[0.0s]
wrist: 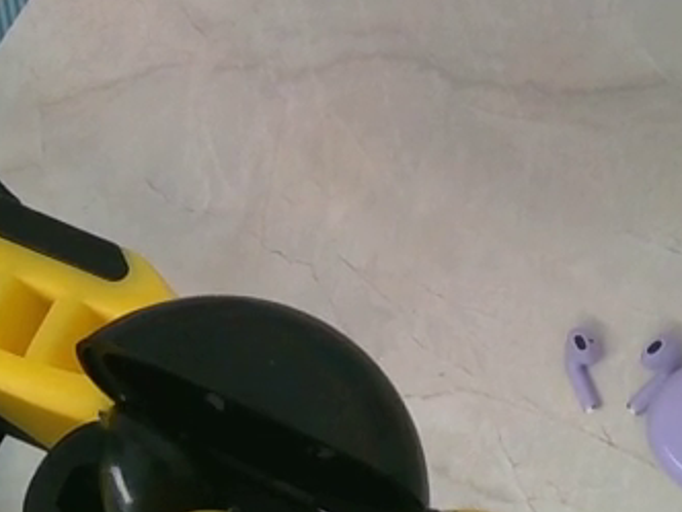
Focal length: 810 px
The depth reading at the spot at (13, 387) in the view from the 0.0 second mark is 4 inches.
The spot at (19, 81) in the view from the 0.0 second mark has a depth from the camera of 23 inches.
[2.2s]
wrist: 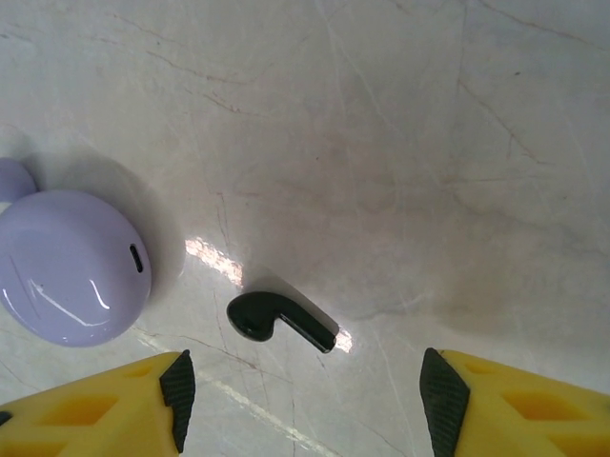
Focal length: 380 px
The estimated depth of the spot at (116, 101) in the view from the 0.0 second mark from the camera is 21 inches.
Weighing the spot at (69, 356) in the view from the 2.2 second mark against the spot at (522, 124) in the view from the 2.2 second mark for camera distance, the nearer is the spot at (522, 124) in the view from the 2.2 second mark.
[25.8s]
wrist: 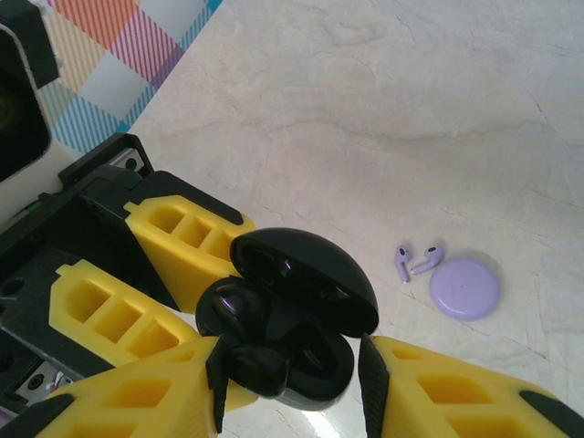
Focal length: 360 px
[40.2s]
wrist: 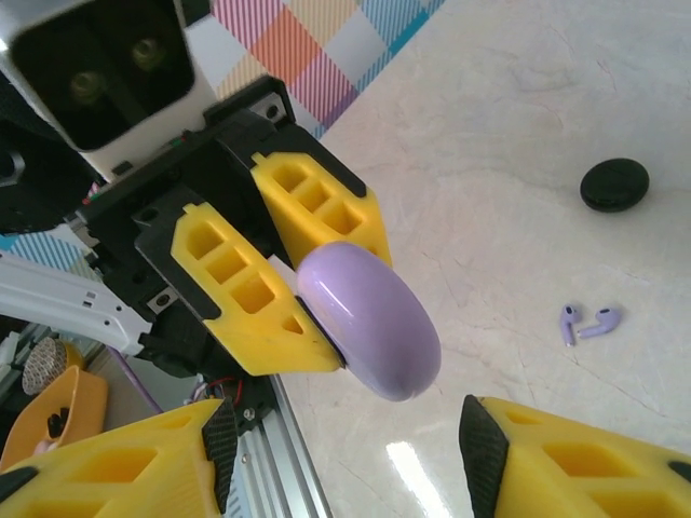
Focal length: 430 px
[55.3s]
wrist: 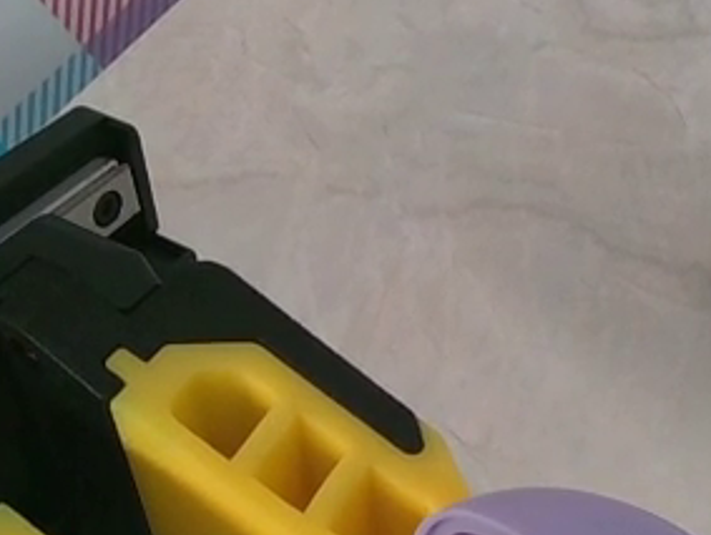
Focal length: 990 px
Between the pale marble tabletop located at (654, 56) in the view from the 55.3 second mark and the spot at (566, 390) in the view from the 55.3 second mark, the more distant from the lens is the pale marble tabletop located at (654, 56) in the view from the 55.3 second mark.
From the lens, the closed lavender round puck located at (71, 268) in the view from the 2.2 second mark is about 4 inches away.
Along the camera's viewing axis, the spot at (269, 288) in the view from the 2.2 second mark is 4 inches out.
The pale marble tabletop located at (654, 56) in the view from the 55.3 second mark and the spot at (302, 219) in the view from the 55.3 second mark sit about 7 inches from each other.
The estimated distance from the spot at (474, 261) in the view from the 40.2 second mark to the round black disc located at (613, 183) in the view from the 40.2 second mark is 5 inches.
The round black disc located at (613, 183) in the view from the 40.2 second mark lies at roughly 14 inches from the camera.
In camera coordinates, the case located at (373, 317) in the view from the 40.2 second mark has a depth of 4 inches.
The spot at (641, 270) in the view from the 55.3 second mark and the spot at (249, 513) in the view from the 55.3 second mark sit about 13 inches from each other.
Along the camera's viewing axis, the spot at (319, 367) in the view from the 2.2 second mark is 5 inches out.
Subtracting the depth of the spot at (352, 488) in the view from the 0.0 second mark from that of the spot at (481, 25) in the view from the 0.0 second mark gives 12 inches.
